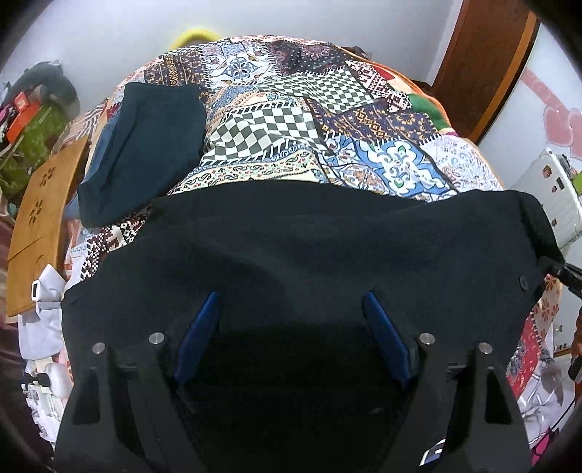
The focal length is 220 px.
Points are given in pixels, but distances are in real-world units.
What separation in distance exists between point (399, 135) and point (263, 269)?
1.186 ft

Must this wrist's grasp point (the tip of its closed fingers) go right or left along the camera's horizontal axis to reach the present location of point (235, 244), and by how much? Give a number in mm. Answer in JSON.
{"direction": "left", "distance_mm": 37}

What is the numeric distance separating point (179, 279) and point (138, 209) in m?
0.219

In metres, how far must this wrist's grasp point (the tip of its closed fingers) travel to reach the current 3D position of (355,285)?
0.040

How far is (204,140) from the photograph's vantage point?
12.49 inches

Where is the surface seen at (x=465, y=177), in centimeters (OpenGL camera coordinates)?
(27.8, 9.3, -27.1)

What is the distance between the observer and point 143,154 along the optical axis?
0.307 meters

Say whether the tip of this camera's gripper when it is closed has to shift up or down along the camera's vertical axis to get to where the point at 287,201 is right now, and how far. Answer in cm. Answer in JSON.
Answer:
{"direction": "up", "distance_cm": 6.2}

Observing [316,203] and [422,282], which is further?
[316,203]

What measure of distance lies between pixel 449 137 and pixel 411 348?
1.353 ft

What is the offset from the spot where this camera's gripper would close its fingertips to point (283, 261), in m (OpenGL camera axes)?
(-0.005, 0.018, -0.009)

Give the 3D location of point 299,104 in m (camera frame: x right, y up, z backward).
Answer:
(0.012, 0.213, -0.322)

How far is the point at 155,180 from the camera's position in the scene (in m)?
0.279

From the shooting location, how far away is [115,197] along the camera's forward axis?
26.9 centimetres

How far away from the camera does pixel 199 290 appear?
0.424 feet

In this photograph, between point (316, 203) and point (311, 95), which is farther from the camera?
point (311, 95)

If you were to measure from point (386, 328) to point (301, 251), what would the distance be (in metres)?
0.074

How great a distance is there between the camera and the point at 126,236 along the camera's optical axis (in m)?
0.269

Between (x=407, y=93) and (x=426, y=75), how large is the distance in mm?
2065

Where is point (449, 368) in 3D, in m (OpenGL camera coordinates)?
(0.054, -0.045, -0.052)

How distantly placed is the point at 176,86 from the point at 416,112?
0.532m

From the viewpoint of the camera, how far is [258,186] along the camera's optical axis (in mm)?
185

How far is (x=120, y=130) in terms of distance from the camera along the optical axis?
303mm

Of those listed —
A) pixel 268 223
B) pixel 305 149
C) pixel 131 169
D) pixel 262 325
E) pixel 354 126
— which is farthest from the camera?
pixel 354 126

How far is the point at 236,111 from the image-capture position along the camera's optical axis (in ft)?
0.948

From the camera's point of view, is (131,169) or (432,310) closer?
(432,310)

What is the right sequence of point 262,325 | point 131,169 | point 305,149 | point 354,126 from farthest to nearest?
1. point 354,126
2. point 131,169
3. point 305,149
4. point 262,325
